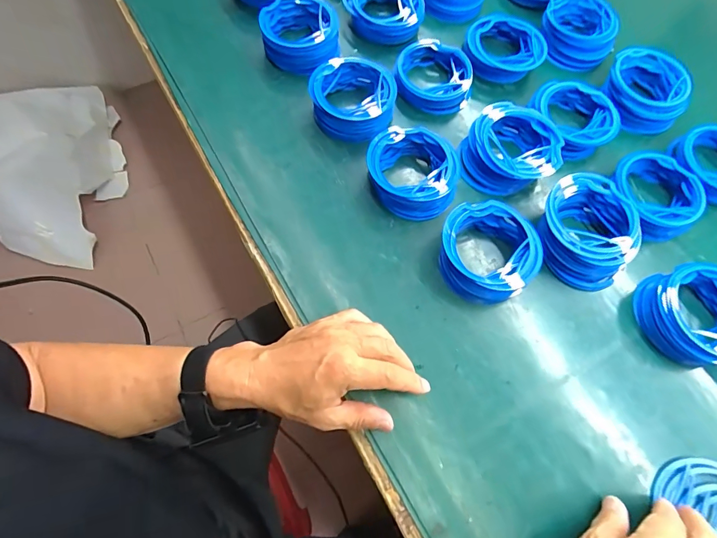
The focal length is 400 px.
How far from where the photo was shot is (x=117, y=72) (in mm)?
1288

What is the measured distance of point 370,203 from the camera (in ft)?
1.49

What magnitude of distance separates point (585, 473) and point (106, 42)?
5.081 feet

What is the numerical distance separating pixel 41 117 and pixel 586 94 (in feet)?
4.85

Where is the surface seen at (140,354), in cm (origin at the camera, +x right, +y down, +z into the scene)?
(-19.8, 7.7, 35.9)

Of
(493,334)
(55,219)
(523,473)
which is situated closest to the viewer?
(523,473)

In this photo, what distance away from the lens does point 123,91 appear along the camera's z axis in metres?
1.33

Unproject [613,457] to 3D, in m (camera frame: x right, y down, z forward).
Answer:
(0.237, 0.175, 0.369)

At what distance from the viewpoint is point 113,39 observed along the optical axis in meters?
1.19

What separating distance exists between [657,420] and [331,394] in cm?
31.7

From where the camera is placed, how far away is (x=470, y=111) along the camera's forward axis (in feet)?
1.82

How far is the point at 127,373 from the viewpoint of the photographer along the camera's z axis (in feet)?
1.13

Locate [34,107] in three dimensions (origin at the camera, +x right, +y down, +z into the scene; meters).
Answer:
(-0.990, -0.494, 1.213)

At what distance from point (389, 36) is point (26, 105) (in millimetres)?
1243

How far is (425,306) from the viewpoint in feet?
1.36

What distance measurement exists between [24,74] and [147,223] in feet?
2.08

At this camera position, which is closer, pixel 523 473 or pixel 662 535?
pixel 662 535

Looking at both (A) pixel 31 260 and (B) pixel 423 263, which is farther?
(A) pixel 31 260

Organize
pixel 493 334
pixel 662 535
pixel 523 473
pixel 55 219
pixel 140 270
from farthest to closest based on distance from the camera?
1. pixel 140 270
2. pixel 55 219
3. pixel 493 334
4. pixel 523 473
5. pixel 662 535

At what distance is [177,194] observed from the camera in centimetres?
136.7

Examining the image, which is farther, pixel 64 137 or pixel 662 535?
pixel 64 137

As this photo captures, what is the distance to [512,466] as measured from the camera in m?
0.36

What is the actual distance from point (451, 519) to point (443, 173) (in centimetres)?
33.6
